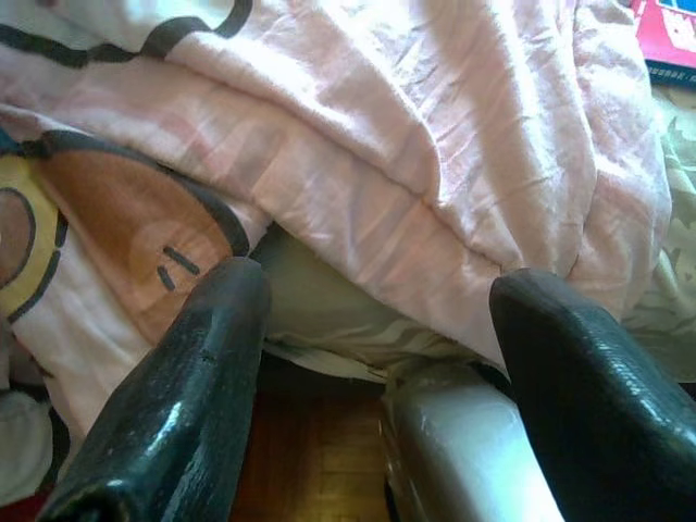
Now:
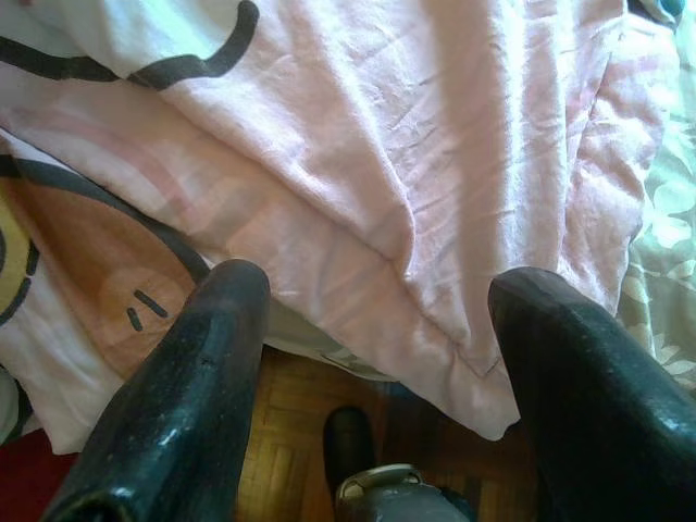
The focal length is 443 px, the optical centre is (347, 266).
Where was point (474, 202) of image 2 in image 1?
[491, 118]
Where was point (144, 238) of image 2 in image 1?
[169, 189]
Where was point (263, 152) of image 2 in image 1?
[274, 85]
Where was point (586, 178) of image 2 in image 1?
[592, 79]
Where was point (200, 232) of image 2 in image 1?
[224, 176]
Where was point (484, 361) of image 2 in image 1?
hidden
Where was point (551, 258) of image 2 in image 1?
[586, 157]
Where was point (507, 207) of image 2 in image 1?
[525, 112]
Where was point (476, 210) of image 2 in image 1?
[495, 125]
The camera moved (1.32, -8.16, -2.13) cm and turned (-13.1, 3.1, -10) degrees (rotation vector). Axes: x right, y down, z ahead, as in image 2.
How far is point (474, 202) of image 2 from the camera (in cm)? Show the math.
In image 1: (491, 118)
Lens distortion: small
With the camera's turn undone = (491, 118) rotated by (13.1, -3.1, 10) degrees = (513, 28)
Parallax in y = 28 - 202 = -174 px
Pixels from centre = 28 - 266 = -238 px
Depth = (focal length * move down - pixels from centre * move ahead) / parallax = (443 * (-8.16) - (-238) * (-2.13)) / (-174) = (-3614.88 - 506.94) / (-174) = -4121.82 / (-174) = 23.7 cm
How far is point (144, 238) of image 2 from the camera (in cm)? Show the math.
In image 1: (169, 189)
Lens distortion: small
With the camera's turn undone = (169, 189) rotated by (13.1, -3.1, 10) degrees = (152, 39)
Parallax in y = 39 - 238 = -199 px
Pixels from centre = 39 - 266 = -227 px
Depth = (focal length * move down - pixels from centre * move ahead) / parallax = (443 * (-8.16) - (-227) * (-2.13)) / (-199) = (-3614.88 - 483.51) / (-199) = -4098.39 / (-199) = 20.6 cm
